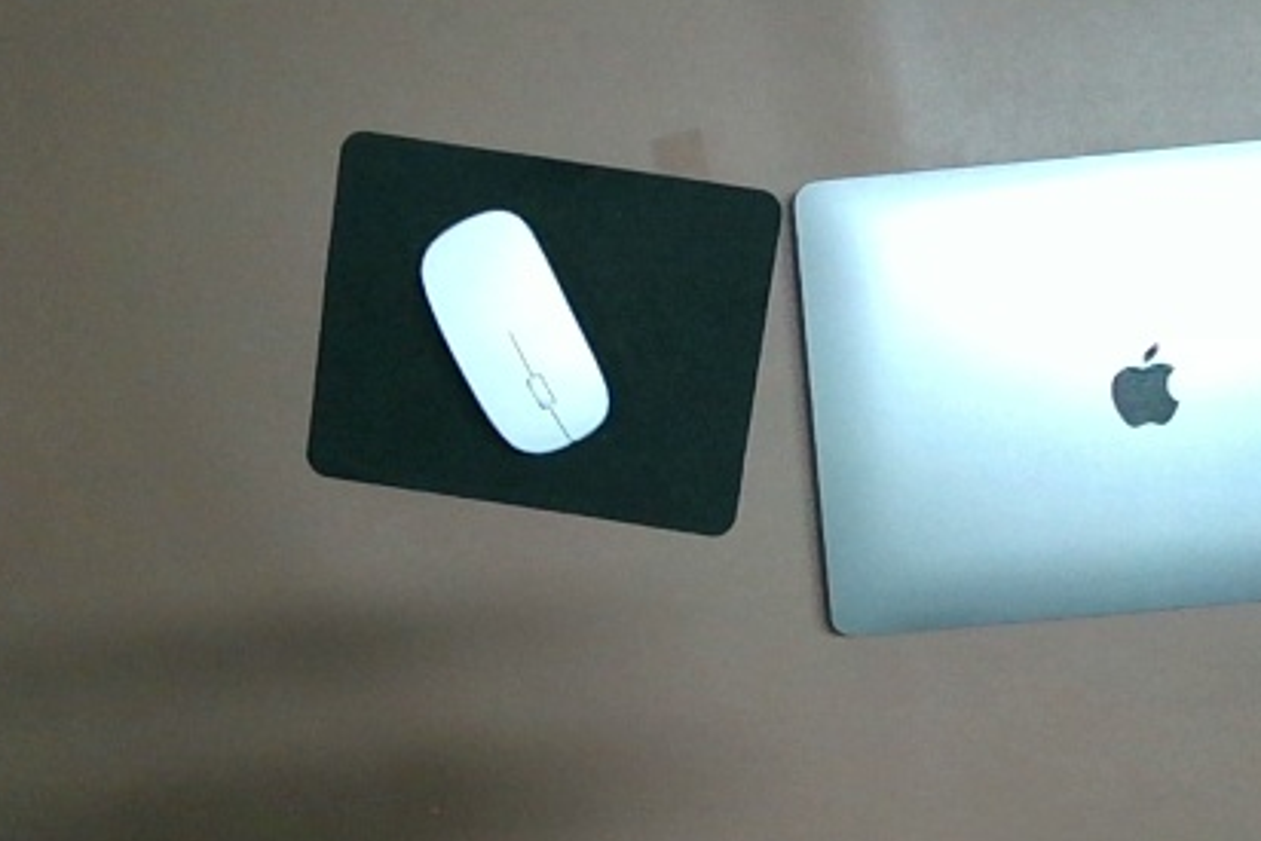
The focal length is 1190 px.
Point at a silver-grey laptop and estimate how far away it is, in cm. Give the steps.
Location: (1133, 377)
Opposite edges: (1125, 153), (1166, 606)
Size in pixels = √((1166 − 1125)² + (606 − 153)²) = 455 px
Actual size ≈ 21.0 cm
Distance = focal length × actual size ÷ size in pixels = 1190 × 21.0 ÷ 455 = 54.9 cm
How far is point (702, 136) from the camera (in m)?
0.541
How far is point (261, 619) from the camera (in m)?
0.571
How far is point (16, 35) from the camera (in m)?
0.541
